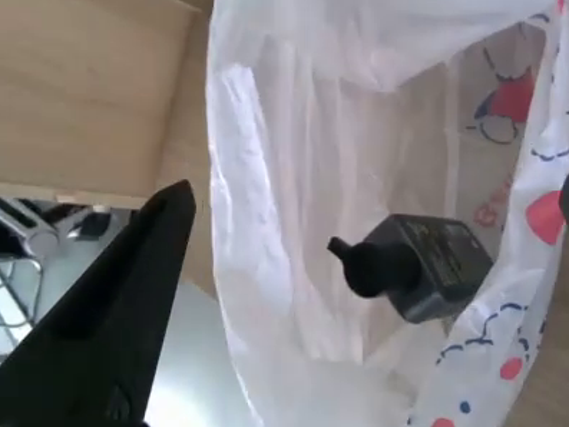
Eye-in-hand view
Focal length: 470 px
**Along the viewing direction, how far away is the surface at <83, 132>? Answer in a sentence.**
From where the picture was taken, the surface at <83, 132> is about 60.9cm away.

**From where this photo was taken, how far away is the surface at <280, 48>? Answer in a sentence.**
The surface at <280, 48> sits 28.6cm from the camera.

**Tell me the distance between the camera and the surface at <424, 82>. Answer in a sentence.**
In this image, the depth of the surface at <424, 82> is roughly 35.9cm.

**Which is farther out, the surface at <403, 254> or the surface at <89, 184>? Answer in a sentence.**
Out of the surface at <403, 254> and the surface at <89, 184>, the one further from the camera is the surface at <89, 184>.

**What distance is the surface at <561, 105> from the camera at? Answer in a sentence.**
The surface at <561, 105> has a depth from the camera of 19.2cm.

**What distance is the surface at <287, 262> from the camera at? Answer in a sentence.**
From the look of it, the surface at <287, 262> is 30.8cm from the camera.

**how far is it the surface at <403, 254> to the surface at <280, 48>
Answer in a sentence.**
The distance from the surface at <403, 254> to the surface at <280, 48> is 14.4cm.

